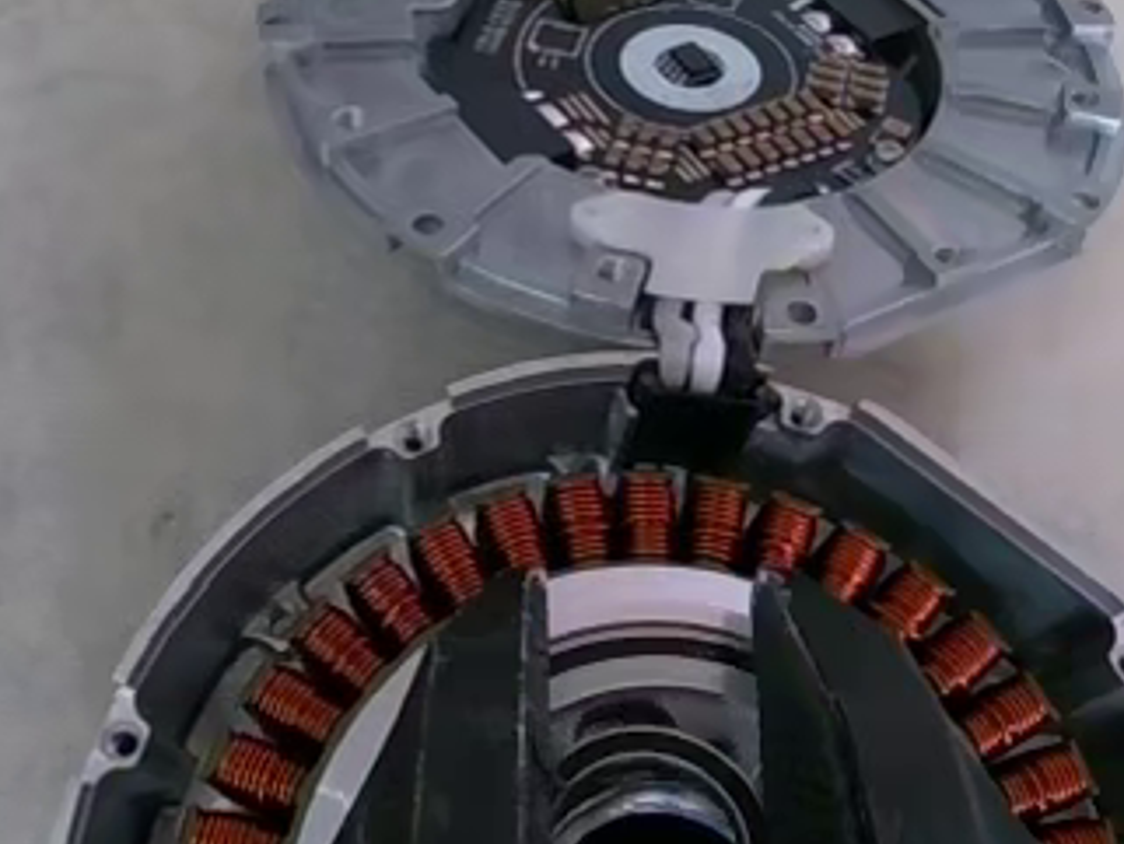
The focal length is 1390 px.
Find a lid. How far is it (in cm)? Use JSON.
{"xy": [639, 57], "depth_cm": 15.0}
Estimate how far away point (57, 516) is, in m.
0.140
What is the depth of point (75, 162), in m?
0.157
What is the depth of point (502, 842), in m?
0.072
